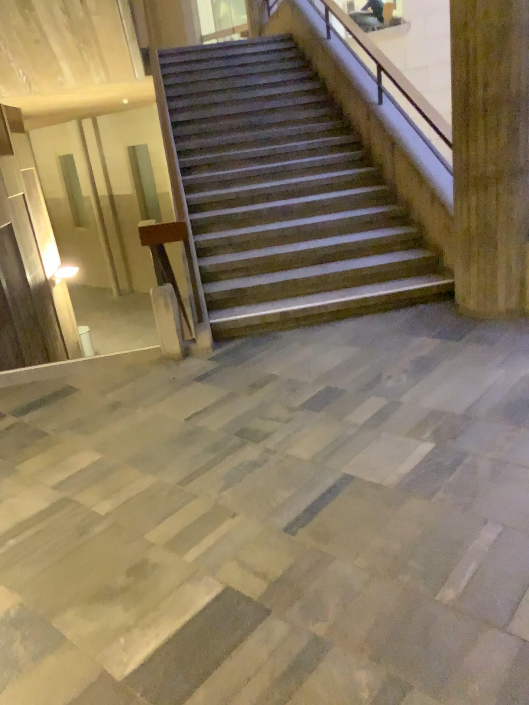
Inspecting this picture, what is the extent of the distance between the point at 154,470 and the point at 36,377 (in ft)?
6.12

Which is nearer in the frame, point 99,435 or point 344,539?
point 344,539

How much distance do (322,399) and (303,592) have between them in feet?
4.71

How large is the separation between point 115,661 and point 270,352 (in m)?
2.52

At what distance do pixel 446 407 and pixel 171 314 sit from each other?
206 cm

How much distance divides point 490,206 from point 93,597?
324 cm

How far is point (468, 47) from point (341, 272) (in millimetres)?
1826

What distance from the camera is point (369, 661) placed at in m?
1.62

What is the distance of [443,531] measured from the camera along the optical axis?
2082 millimetres

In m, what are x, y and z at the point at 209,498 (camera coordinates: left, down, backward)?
(0.23, 0.65, -2.47)

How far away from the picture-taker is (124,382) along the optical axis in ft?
12.6

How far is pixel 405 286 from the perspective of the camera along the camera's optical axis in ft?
15.0

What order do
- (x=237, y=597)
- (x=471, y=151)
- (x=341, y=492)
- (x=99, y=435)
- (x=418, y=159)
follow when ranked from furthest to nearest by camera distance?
(x=418, y=159), (x=471, y=151), (x=99, y=435), (x=341, y=492), (x=237, y=597)

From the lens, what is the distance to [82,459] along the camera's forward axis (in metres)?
2.93

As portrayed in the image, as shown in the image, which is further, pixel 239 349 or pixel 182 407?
pixel 239 349

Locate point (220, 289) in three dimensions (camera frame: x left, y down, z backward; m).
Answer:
(0.35, -0.45, -4.69)

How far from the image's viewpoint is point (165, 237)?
3963 mm

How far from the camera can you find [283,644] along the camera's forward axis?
1.71 metres

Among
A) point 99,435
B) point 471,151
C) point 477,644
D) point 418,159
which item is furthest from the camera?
point 418,159

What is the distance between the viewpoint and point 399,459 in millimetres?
2561

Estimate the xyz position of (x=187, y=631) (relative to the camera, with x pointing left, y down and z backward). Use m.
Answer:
(0.24, 0.89, -1.80)

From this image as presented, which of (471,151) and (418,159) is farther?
(418,159)

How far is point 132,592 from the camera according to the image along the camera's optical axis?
1.99 m
